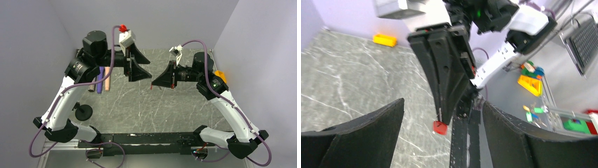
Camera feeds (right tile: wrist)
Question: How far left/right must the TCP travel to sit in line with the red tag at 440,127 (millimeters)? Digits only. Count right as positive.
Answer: -7

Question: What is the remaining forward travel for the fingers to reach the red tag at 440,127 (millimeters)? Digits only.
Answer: 11

